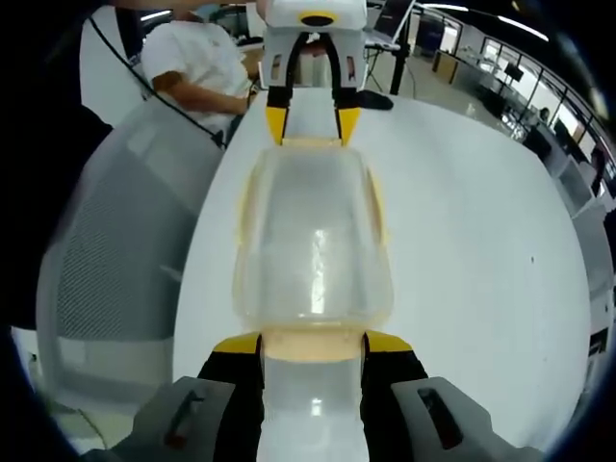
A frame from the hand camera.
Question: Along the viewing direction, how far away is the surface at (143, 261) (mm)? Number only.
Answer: 199

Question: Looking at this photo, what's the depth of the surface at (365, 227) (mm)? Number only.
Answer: 203

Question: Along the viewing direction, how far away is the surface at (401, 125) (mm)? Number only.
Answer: 365

